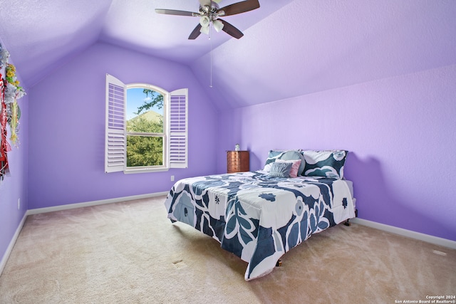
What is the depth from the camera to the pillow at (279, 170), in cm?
318.8
